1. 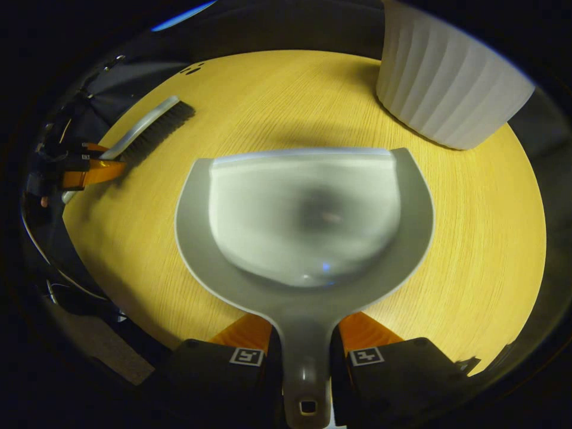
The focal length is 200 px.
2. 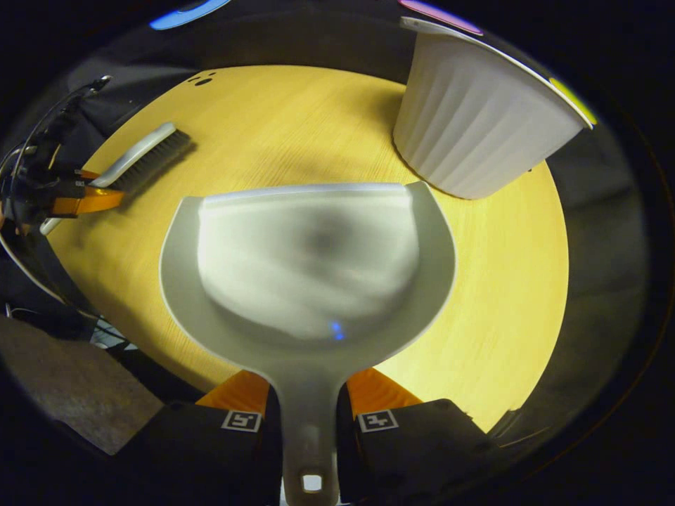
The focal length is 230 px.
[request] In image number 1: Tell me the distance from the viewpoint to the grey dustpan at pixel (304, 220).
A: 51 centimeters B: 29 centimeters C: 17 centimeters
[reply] C
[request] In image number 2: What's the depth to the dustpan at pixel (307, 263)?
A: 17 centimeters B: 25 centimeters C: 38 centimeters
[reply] A
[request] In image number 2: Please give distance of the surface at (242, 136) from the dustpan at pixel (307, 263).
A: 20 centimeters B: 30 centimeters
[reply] A
